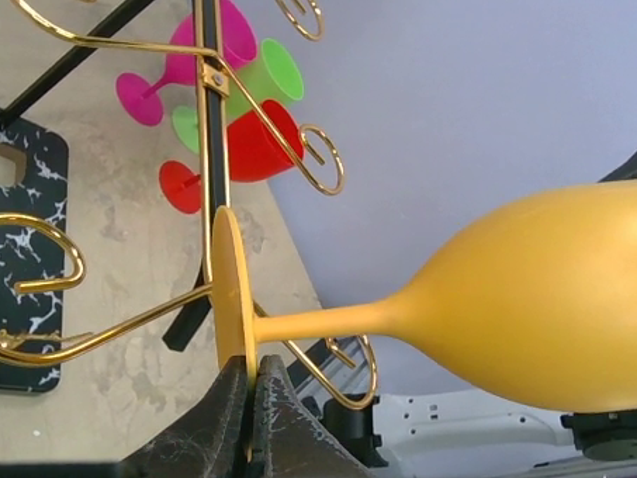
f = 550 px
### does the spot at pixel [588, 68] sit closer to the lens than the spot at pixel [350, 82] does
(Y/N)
Y

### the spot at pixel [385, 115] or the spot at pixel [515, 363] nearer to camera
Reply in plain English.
Between the spot at pixel [385, 115] and the spot at pixel [515, 363], the lens is nearest to the spot at pixel [515, 363].

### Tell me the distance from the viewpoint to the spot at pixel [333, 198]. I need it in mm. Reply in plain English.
The depth of the spot at pixel [333, 198] is 902 mm.

